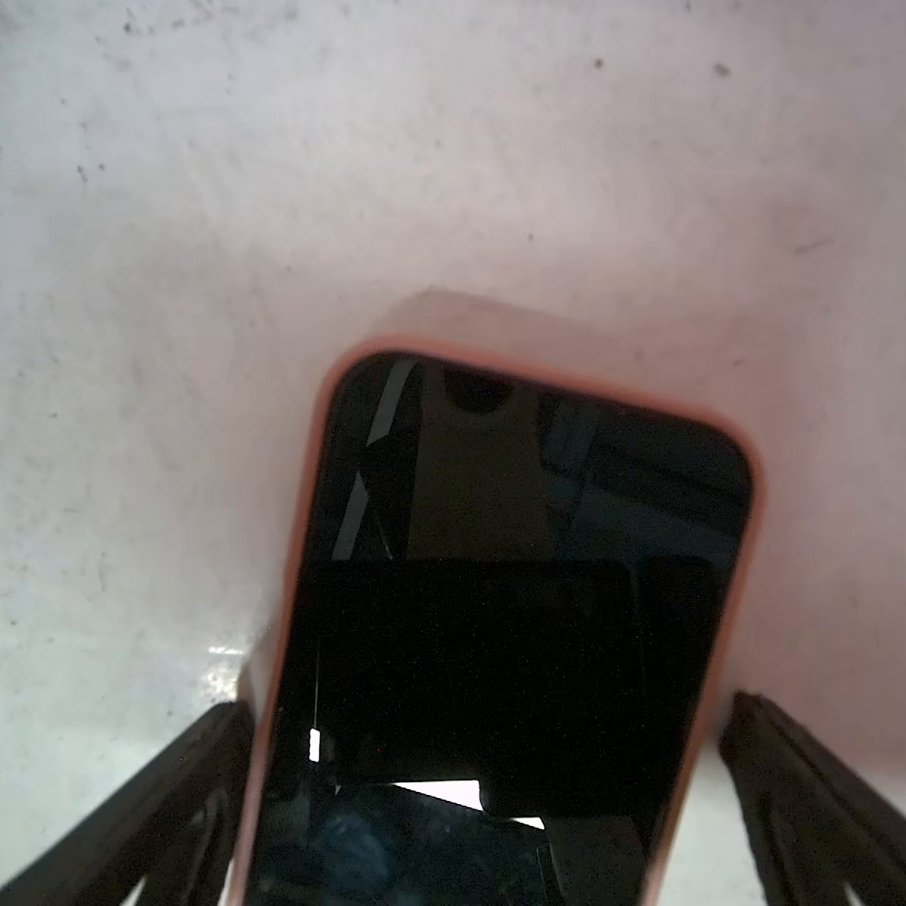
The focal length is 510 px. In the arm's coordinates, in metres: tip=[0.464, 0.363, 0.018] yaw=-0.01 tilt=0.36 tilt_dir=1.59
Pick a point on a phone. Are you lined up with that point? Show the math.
Phone: pixel (525, 520)
Going straight down, the gripper lands at: (486, 739)
Error right in the image ≈ 0.007 m
Error up in the image ≈ 0.039 m
Image right, in the arm's axes = (cos(yaw), sin(yaw)) = (cos(-0.01), sin(-0.01)) = (1.000, -0.010)
Image up, in the arm's axes = (-sin(yaw), cos(yaw)) = (0.010, 1.000)
Move = error right × image right + error up × image up = 0.007 × (1.000, -0.010) + 0.039 × (0.010, 1.000) = (0.007, 0.039) m
Target = tip + move = (0.464, 0.363) + (0.007, 0.039) = (0.471, 0.402) m
Distance to move = √(0.007² + 0.039²) = 0.040 m
Lined up (within 0.02 m)? 0.040 ≥ 0.02, so no
